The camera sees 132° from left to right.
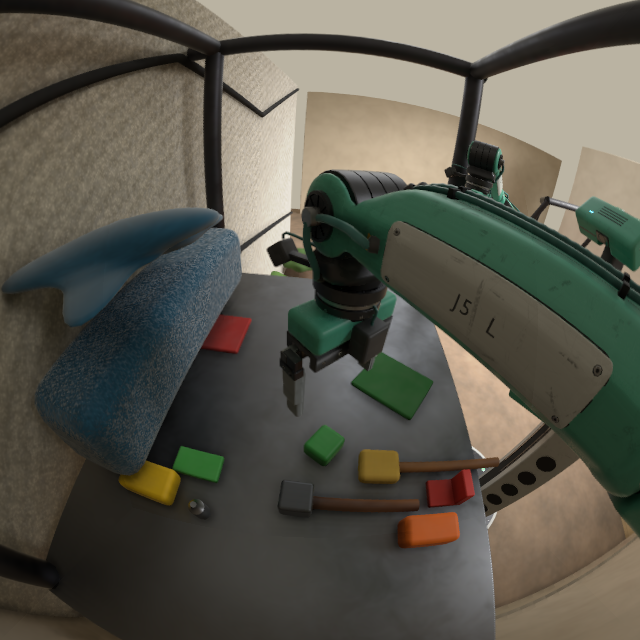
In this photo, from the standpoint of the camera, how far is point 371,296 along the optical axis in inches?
8.90

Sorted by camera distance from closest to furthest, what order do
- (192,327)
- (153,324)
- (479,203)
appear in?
1. (479,203)
2. (153,324)
3. (192,327)

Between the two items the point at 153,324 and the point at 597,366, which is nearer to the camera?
the point at 597,366

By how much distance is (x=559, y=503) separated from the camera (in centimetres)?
101.4

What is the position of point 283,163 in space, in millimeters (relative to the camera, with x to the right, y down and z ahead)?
(-305, -1309, 2053)

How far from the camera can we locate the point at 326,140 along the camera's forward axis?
384.7 centimetres

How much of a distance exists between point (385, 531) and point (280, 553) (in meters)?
0.16

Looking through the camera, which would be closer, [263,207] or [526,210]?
[263,207]

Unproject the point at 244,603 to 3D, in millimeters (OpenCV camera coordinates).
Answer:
(-105, 394, 229)

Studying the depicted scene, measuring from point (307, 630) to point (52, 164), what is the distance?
0.82 metres

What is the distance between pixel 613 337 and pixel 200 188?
105.5 cm

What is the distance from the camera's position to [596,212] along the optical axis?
0.33 meters

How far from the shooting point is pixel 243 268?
58.91 inches

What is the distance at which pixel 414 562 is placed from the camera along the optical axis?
29.0cm

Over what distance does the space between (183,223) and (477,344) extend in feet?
1.12

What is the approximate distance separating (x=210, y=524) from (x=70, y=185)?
63.1 cm

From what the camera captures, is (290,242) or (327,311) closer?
(327,311)

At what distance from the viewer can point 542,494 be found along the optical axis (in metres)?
1.10

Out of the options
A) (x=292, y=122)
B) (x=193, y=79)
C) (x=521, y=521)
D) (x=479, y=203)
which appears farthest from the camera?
(x=292, y=122)

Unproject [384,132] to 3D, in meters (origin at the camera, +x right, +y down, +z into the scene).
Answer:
(1.037, -3.014, 3.669)

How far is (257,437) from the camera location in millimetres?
461

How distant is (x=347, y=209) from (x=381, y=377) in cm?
47.1

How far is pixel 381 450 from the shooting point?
432 millimetres
